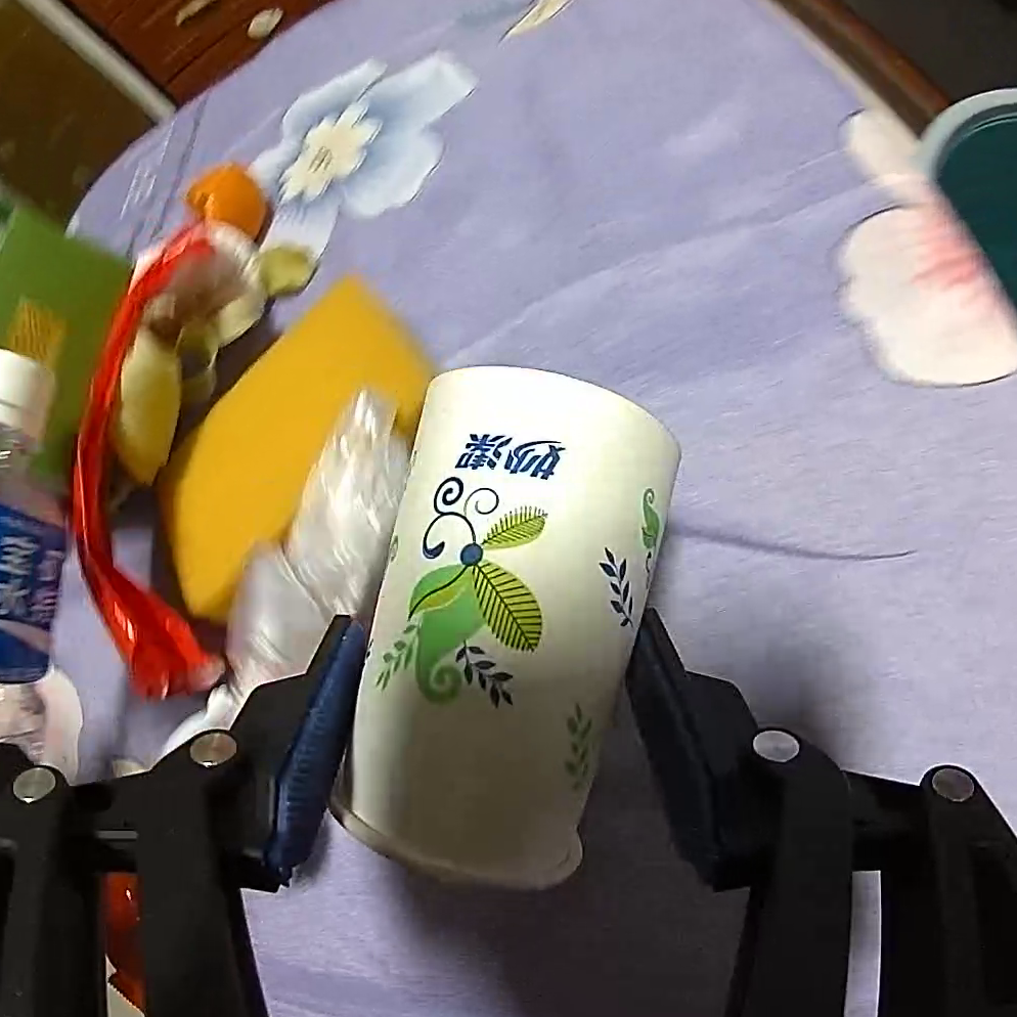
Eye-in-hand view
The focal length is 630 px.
Determine the physical width of the paper cup near [530, 520]. Report lengths in centimeters.
4.3 cm

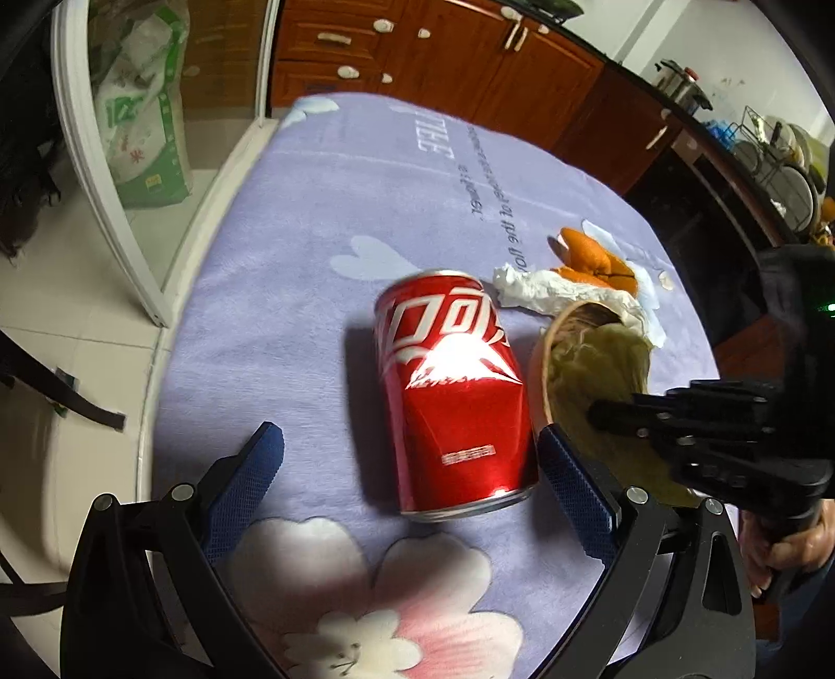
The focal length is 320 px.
Determine the physical width of the red can near [453, 385]. Report lengths in centimeters.
5.2 cm

